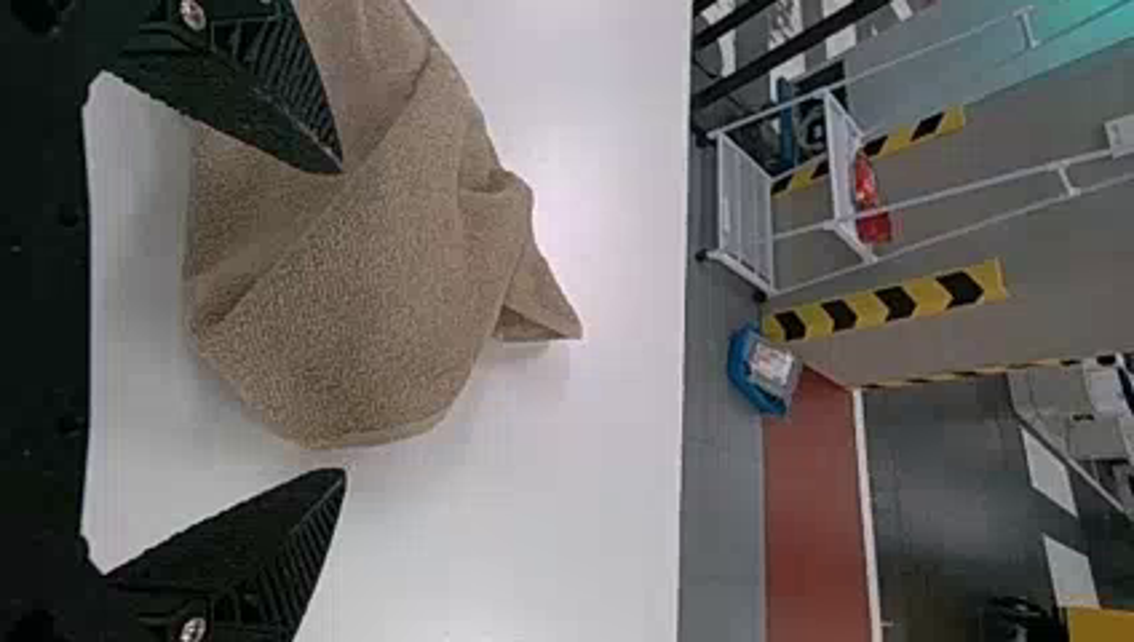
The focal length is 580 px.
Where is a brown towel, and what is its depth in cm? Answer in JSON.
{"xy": [359, 271], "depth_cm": 24.7}
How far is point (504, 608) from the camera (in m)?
0.332
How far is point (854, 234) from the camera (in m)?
1.865
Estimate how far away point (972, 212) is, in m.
1.863
